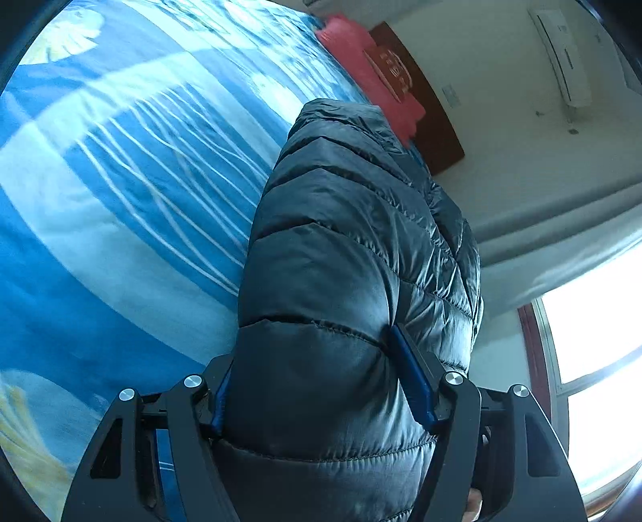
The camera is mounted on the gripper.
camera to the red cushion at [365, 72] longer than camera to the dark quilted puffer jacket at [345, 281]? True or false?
True
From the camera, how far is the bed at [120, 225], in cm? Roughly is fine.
Around 10 cm
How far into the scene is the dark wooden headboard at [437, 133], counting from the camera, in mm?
Around 1341 mm
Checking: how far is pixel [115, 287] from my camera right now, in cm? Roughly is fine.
Around 9 cm
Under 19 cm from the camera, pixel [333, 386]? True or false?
True
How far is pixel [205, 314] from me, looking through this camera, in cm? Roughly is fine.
Around 13 cm
